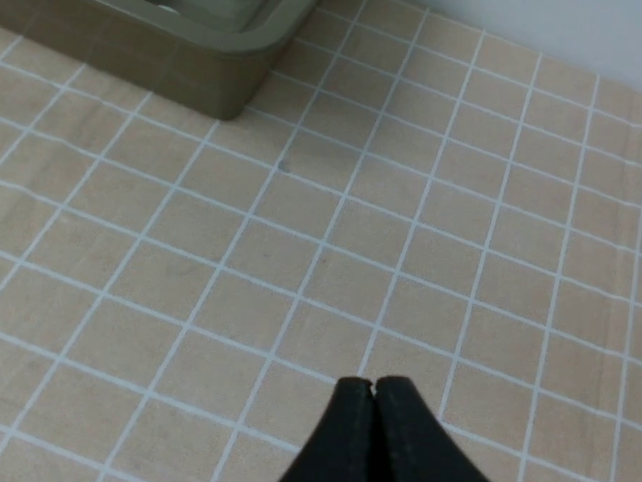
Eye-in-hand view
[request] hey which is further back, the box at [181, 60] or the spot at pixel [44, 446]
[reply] the box at [181, 60]
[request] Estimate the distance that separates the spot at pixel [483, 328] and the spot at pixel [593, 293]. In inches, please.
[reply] 3.2 in
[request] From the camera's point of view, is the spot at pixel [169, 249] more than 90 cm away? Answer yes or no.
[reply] no
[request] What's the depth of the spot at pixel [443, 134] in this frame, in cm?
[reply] 45.0 cm
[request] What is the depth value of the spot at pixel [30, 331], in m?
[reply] 0.336 m
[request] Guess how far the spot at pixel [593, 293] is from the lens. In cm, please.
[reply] 39.6 cm
